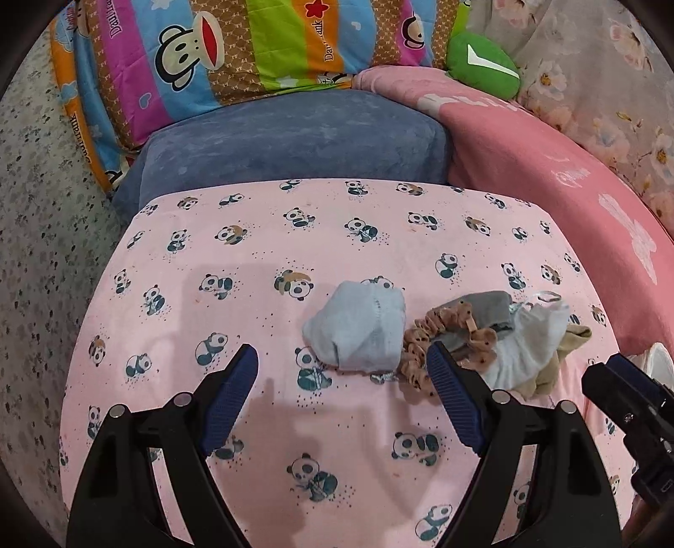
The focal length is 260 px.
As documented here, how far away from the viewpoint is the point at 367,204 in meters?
0.29

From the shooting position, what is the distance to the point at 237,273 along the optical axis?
230 millimetres

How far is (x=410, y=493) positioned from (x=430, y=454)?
32mm

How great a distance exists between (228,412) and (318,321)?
9.4cm

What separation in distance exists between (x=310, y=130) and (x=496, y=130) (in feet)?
1.33

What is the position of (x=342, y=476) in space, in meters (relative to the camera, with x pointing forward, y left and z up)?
(0.134, 0.000, -0.131)

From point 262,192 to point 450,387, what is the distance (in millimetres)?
301

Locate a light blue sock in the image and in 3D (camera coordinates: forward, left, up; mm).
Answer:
(358, 329), at (157, -10, -32)

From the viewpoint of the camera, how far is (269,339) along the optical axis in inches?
7.57

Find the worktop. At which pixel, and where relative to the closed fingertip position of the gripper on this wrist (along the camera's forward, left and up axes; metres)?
(236,261), offset (0.108, 0.104, 0.049)

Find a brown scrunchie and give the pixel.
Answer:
(421, 350)

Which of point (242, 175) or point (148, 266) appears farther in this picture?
point (242, 175)

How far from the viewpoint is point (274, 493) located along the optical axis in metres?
0.12

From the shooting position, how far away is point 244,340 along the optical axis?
190 millimetres

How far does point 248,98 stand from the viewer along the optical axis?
1.877 ft

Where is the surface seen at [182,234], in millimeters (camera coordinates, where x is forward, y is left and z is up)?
(261, 189, 49)

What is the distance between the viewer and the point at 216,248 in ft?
0.81

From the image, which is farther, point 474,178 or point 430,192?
point 474,178

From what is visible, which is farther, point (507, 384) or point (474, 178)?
point (474, 178)

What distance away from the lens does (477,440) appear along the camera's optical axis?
0.06 m
